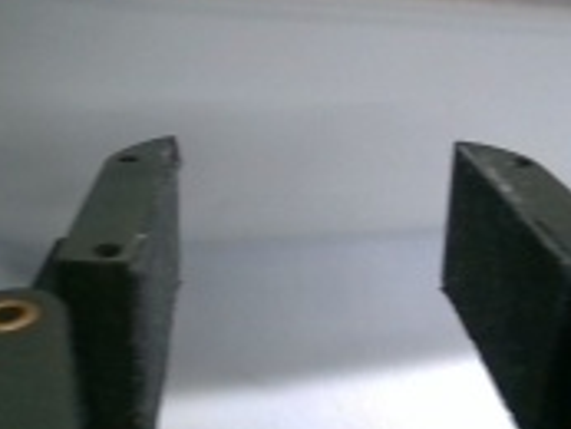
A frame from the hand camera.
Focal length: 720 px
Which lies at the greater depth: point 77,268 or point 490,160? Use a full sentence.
In this photo, of point 77,268 and point 490,160, the more distant one is point 490,160.
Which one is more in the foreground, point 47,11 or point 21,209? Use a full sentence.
Measured from the camera, the closer of point 47,11 and point 21,209 is point 47,11.
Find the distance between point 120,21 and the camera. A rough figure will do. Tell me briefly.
Judging by eye, point 120,21 is 4 inches from the camera.
